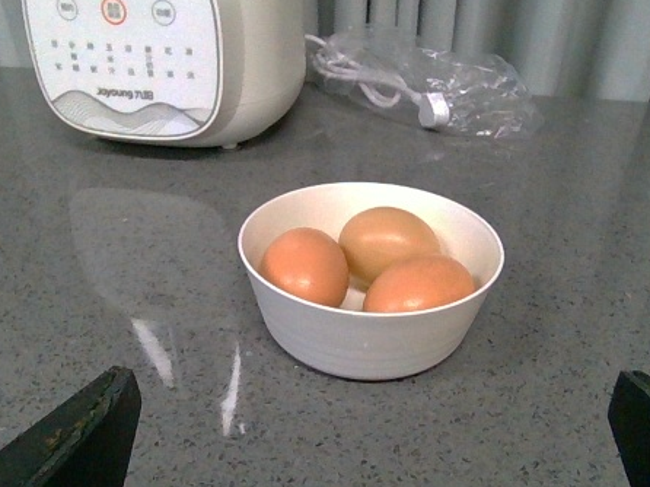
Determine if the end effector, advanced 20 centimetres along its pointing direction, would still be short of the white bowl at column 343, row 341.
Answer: No
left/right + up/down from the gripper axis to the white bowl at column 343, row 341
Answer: Right: 0.2 centimetres, down: 7.4 centimetres
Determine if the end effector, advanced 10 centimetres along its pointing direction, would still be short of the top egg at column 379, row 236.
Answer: Yes
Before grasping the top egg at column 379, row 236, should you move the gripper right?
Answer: Yes
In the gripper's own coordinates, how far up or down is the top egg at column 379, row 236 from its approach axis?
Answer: Down: 6.2 centimetres
